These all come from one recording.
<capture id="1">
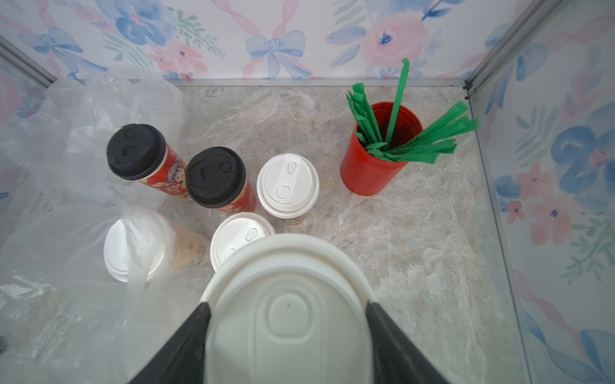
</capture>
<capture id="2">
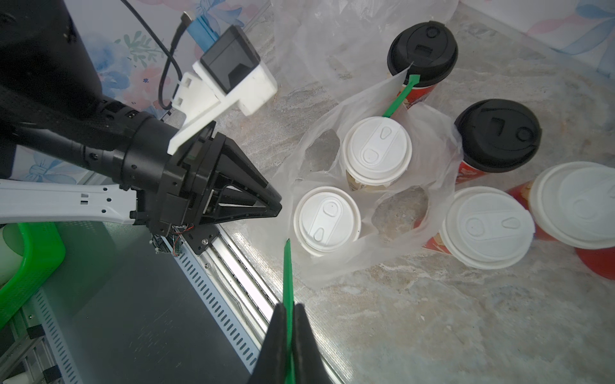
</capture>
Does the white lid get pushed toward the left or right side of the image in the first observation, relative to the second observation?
Left.
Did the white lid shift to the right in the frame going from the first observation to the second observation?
Yes.
